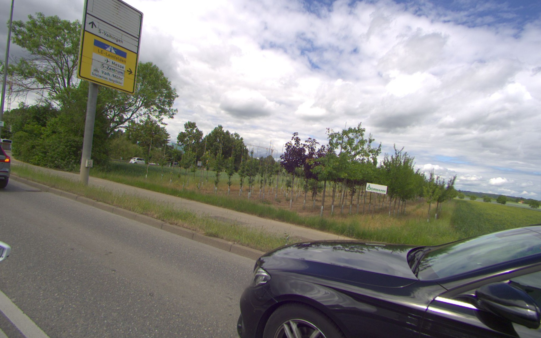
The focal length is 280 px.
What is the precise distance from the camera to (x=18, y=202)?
7.17 m

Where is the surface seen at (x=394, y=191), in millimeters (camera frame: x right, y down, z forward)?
(8716, 1000, 19771)

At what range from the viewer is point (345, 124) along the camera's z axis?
16982mm

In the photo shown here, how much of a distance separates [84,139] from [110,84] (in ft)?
54.3

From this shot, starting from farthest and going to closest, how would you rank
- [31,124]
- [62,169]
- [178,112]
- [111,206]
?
[178,112], [31,124], [62,169], [111,206]

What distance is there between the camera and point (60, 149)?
2360 centimetres

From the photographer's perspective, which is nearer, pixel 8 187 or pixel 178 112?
pixel 8 187

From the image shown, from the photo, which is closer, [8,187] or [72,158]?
[8,187]

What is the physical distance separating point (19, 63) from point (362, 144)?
2594 centimetres

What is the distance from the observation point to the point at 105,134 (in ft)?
93.7

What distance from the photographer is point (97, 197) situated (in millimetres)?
8218

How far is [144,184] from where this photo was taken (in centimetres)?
1912

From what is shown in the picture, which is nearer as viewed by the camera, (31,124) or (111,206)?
(111,206)

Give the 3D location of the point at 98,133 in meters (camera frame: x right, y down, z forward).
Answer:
(-16.03, -3.85, 25.69)

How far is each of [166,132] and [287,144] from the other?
132 ft

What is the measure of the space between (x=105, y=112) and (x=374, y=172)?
24.4 meters

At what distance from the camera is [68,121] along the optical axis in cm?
2464

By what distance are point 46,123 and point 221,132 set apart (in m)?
40.1

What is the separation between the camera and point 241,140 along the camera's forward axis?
7851cm

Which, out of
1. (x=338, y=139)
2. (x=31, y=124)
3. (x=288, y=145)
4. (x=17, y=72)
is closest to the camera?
(x=338, y=139)

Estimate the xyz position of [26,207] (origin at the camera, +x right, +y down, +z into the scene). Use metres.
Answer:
(-5.93, 0.72, 6.74)

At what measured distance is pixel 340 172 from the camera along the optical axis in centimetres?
1775

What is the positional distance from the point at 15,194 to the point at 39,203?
165 cm
